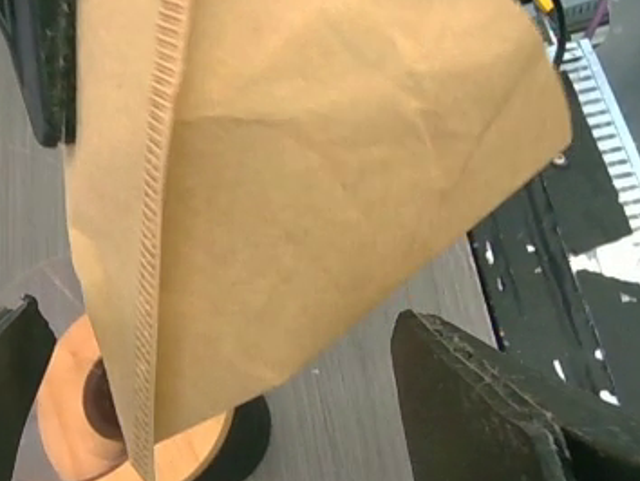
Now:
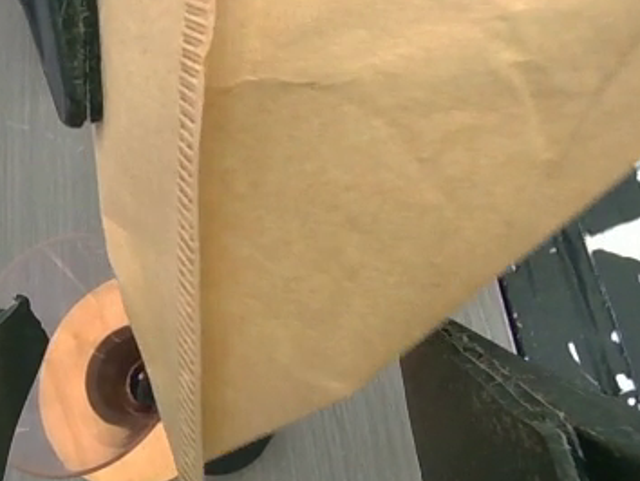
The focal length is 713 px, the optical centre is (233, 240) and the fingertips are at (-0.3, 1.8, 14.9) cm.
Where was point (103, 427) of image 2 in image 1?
[99, 441]
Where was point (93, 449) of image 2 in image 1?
[88, 462]
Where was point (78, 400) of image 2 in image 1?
[75, 415]
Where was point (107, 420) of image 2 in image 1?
[102, 434]
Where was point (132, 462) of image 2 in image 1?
[126, 474]
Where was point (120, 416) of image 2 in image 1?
[114, 431]
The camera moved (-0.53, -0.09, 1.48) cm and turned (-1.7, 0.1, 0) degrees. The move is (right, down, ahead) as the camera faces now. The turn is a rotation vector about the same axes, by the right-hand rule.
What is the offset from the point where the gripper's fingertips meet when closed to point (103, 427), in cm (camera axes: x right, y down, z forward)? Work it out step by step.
Match in image 1: (99, 441)
Lens distortion: small
Without the rotation = (99, 441) rotated by (1.7, -0.1, 0) degrees = (99, 418)
Shift in y = 418 - 427 = -9 px, too small to triangulate
Estimated depth ~ 38.3 cm
Right of the camera = (x - centre x) * depth / focal length = (103 - 233) * 38.3 / 713 = -7.0 cm
Down from the camera = (y - centre y) * depth / focal length = (427 - 240) * 38.3 / 713 = 10.0 cm
Offset = (right, down, depth) - fingertips = (-7.0, 10.0, 38.3) - (-0.3, 1.8, 14.9) = (-6.7, 8.2, 23.4) cm
If I closed now, would that point be between the fingertips? no
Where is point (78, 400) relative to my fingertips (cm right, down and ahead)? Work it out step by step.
Match in image 1: (75, 415)
Lens distortion: small
Without the rotation = (75, 415) rotated by (1.7, -0.1, 0) degrees = (75, 393)
Shift in y = 393 - 400 = -7 px, too small to triangulate
Estimated depth ~ 39.4 cm
Right of the camera = (x - centre x) * depth / focal length = (78 - 233) * 39.4 / 713 = -8.6 cm
Down from the camera = (y - centre y) * depth / focal length = (400 - 240) * 39.4 / 713 = 8.8 cm
Offset = (right, down, depth) - fingertips = (-8.6, 8.8, 39.4) - (-0.3, 1.8, 14.9) = (-8.3, 7.0, 24.5) cm
If I closed now, would that point be between the fingertips? no
